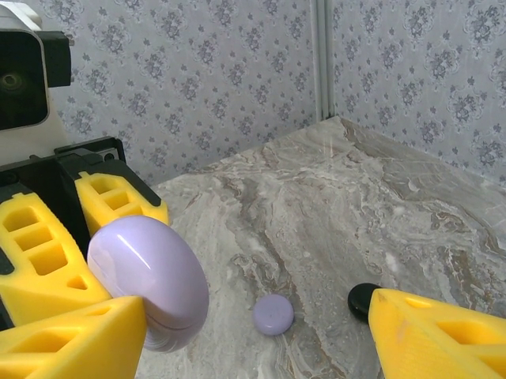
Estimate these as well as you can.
Which way — right or left — should the gripper move to back off from the lilac charging case at pixel (137,257)?
right
Where the lilac charging case at pixel (137,257) is the reference, is the black round disc at pixel (360,294) right or left of it in the photo?
right
